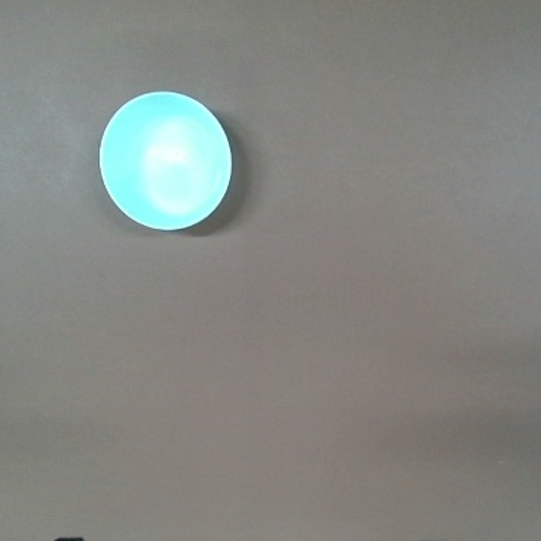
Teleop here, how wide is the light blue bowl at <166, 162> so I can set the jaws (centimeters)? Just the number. 11.9
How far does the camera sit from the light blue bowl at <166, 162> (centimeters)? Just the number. 54.3
